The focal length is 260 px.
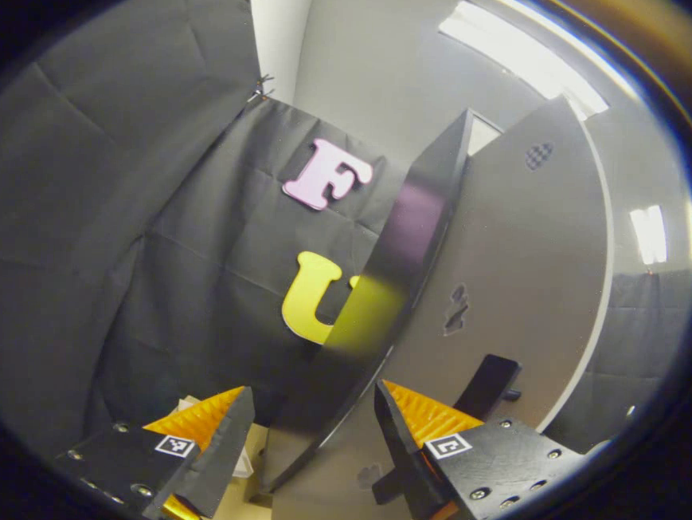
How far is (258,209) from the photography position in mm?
814

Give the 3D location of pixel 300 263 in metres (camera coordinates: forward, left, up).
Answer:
(0.834, 0.150, -0.014)

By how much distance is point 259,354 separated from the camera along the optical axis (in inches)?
28.76

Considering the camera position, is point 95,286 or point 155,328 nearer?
point 95,286

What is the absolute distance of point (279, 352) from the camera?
0.76 meters

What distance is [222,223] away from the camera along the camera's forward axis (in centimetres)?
74.4

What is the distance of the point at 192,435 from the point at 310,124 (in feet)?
3.83

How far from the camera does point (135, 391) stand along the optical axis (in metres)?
0.54

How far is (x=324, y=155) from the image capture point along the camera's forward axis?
0.97 meters

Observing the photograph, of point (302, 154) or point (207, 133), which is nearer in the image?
point (207, 133)

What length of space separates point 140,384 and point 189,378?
213 millimetres

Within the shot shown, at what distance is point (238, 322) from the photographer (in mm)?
721

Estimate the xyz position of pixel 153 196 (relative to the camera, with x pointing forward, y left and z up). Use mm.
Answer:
(588, 576, 224)

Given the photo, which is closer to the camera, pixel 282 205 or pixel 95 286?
pixel 95 286

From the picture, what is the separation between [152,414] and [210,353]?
16.03 inches

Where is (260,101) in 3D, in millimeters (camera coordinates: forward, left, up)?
(879, 346, 803)

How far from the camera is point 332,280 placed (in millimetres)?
880

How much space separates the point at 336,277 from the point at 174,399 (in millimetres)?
761

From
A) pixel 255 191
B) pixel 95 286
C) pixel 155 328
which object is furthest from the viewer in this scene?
pixel 255 191

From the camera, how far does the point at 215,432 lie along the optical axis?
7.6 centimetres

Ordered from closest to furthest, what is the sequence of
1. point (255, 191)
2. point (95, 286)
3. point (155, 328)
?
1. point (95, 286)
2. point (155, 328)
3. point (255, 191)

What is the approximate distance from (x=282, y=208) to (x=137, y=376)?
2.836 feet

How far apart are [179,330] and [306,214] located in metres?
0.63
